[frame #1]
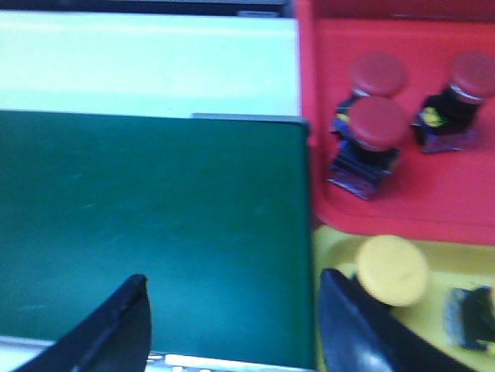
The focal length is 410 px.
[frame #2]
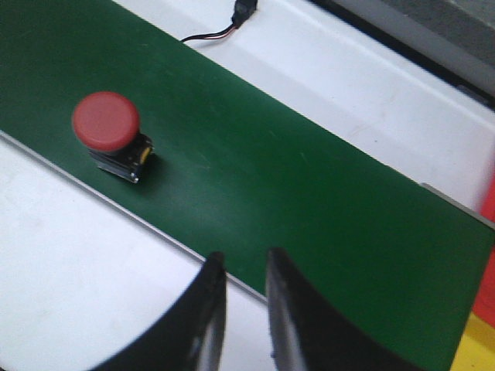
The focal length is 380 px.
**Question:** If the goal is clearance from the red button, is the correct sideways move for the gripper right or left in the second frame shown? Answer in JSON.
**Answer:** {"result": "right"}

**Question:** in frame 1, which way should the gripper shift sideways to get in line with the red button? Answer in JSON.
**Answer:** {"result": "right"}

